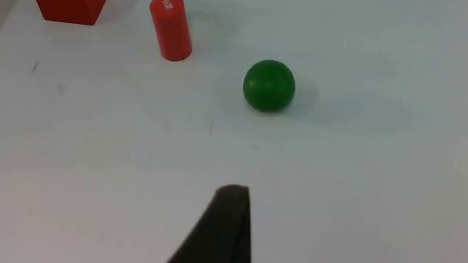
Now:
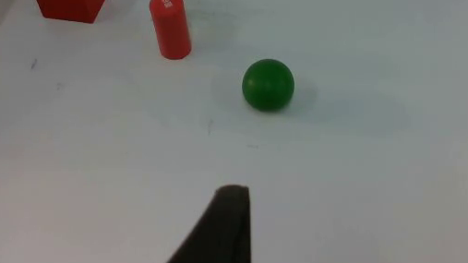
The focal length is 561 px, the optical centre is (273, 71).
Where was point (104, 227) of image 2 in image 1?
[106, 229]
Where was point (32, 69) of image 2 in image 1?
[33, 72]
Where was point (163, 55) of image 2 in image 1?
[164, 57]
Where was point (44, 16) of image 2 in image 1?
[45, 18]
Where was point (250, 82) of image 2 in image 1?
[251, 83]
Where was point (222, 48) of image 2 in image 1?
[222, 49]
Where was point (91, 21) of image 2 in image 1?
[92, 23]
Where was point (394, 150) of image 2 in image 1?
[395, 150]
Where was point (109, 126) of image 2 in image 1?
[110, 128]
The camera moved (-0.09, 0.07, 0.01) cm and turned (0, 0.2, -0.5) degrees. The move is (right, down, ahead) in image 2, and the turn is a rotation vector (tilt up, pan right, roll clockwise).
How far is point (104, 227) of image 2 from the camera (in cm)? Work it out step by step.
In image 1: (106, 229)
Lens distortion: small
With the camera's turn undone = (106, 229) rotated by (0, -0.2, 0.5) degrees = (102, 228)
Parallax in x = 102 - 104 = -2 px, too small to triangulate
Depth by eye ≈ 40.7 cm
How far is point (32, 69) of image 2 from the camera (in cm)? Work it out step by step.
In image 1: (33, 72)
Lens distortion: small
With the camera's turn undone = (33, 72) rotated by (0, -0.2, 0.5) degrees = (31, 70)
Parallax in x = 31 - 32 = -1 px, too small to triangulate
Depth by eye ≈ 50.2 cm
